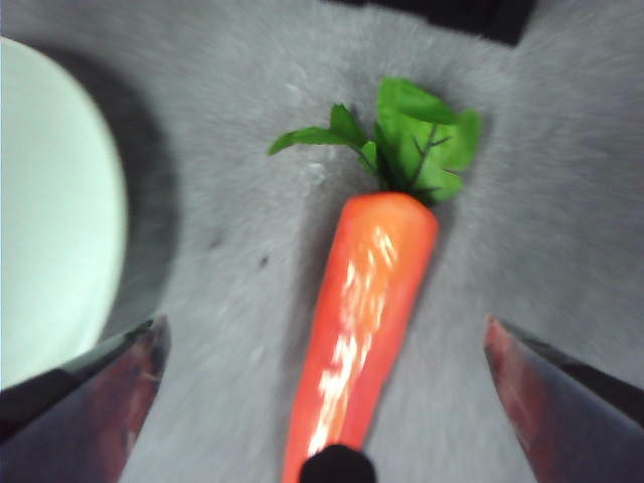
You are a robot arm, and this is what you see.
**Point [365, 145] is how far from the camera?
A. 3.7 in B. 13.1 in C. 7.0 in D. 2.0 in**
C. 7.0 in

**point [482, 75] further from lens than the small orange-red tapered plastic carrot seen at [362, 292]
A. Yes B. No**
A. Yes

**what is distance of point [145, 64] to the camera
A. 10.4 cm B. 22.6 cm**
B. 22.6 cm

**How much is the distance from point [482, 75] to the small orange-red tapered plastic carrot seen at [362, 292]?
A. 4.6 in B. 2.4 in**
A. 4.6 in

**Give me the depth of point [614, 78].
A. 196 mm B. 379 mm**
A. 196 mm

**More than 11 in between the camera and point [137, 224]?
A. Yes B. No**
B. No

